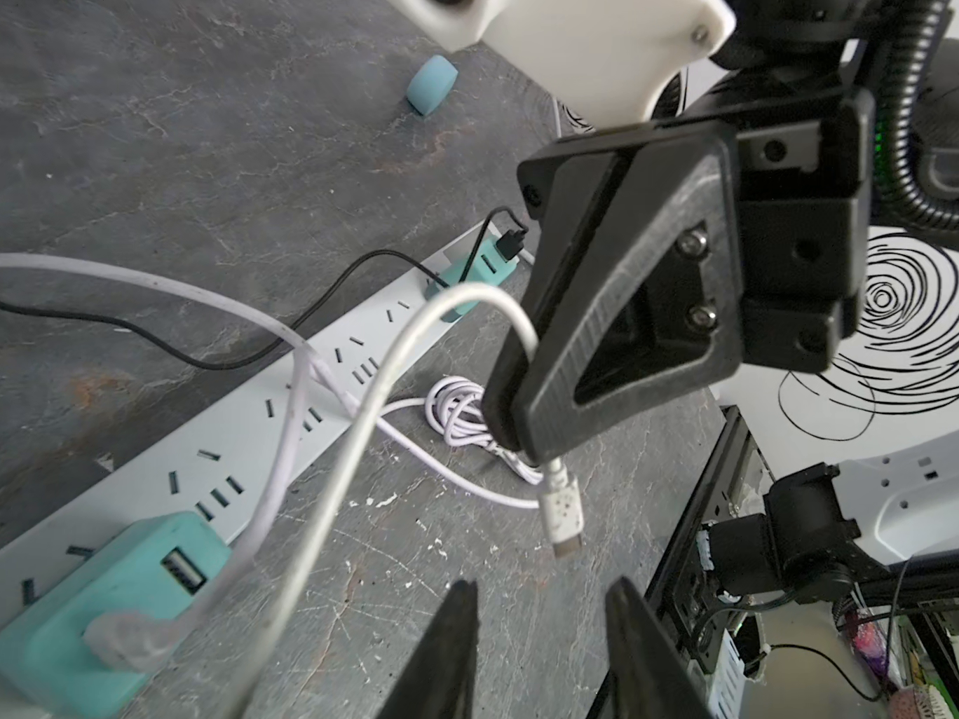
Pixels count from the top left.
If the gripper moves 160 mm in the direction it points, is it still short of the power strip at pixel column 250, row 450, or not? Nope
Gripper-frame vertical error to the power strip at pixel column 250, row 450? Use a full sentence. The TCP, moving up or down in gripper coordinates to center on the power strip at pixel column 250, row 450, needs to go 41 mm down.
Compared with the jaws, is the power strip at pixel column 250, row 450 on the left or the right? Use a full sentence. From the hand's current position, the power strip at pixel column 250, row 450 is to the left.
